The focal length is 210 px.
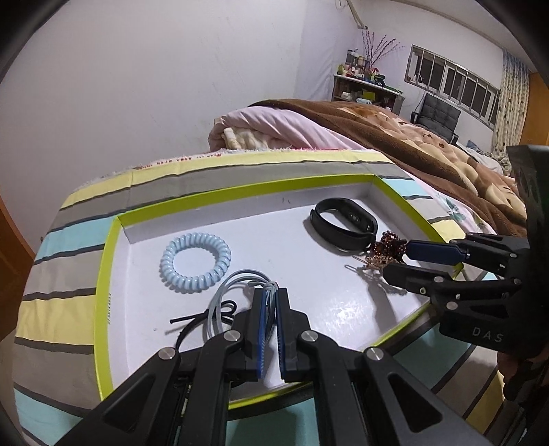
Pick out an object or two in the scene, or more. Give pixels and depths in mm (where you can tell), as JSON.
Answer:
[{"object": "pink quilt", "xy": [275, 127], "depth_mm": 485}, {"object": "pale blue spiral hair tie", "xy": [196, 262]}, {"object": "striped bedcover", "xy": [69, 247]}, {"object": "dark red bead bracelet", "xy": [389, 245]}, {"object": "brown blanket", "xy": [412, 137]}, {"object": "black wristband", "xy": [343, 225]}]

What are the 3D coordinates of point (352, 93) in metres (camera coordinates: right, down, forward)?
(0.900, -1.642, 1.828)

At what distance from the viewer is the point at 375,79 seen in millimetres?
1552

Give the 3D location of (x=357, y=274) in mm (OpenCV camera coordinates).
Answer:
(69, 29, 161)

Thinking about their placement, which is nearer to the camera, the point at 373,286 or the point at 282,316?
the point at 282,316

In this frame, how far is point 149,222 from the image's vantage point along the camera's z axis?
6.32 inches

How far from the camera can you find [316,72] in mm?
1492

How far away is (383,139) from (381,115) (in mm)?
673

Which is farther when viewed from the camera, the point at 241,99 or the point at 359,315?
the point at 241,99

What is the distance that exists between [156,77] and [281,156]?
3.248 ft

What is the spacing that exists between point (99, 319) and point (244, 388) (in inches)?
3.73

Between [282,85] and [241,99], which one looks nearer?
[241,99]

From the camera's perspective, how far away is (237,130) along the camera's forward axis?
529 mm

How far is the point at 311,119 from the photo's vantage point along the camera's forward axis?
50.3 cm

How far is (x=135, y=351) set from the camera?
102 mm

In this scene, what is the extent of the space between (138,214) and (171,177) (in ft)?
0.352

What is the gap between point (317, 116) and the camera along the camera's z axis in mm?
504

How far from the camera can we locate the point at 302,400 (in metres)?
0.096
